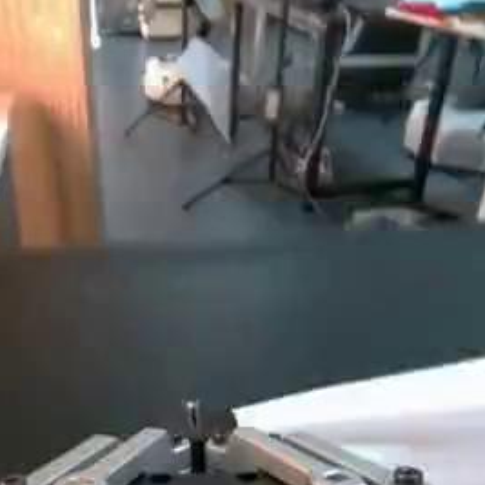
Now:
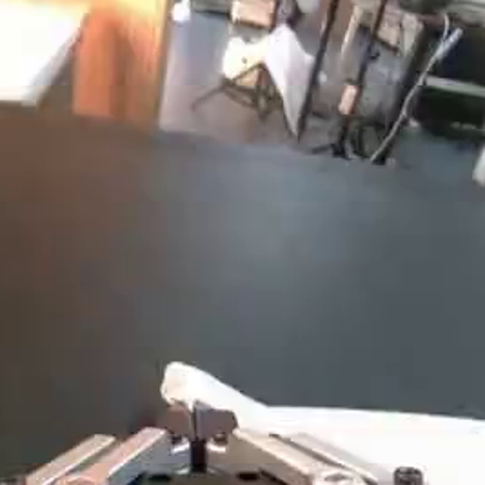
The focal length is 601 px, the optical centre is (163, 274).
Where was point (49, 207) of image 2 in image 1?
[35, 372]
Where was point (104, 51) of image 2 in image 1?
[34, 132]
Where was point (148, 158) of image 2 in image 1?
[110, 283]
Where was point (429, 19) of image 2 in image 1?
[331, 16]
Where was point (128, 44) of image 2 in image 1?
[56, 122]
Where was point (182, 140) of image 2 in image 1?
[137, 251]
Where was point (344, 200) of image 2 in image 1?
[297, 283]
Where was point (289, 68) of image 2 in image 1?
[209, 79]
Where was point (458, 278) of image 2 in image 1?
[415, 348]
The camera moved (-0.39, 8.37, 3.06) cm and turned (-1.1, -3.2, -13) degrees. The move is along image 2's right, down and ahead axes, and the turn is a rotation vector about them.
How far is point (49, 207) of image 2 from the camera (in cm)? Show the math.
Same point in image 1: (35, 372)
Lens distortion: small
Corrected for the turn = (35, 372) rotated by (1.1, 3.2, 13) degrees = (53, 332)
Parallax in y = 332 − 207 = 125 px
Pixels from centre = 332 − 274 = 58 px
Depth = (focal length × move down − pixels from centre × move ahead) / parallax = (601 × 8.37 − 58 × 3.06) / 125 = (5030.37 − 177.48) / 125 = 4852.89 / 125 = 38.8 cm
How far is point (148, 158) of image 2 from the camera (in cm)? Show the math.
Same point in image 1: (110, 283)
Lens distortion: small
Corrected for the turn = (110, 283) rotated by (1.1, 3.2, 13) degrees = (144, 263)
Parallax in y = 263 − 158 = 105 px
Pixels from centre = 263 − 274 = -11 px
Depth = (focal length × move down − pixels from centre × move ahead) / parallax = (601 × 8.37 − (-11) × 3.06) / 105 = (5030.37 − (-33.66)) / 105 = 5064.03 / 105 = 48.2 cm
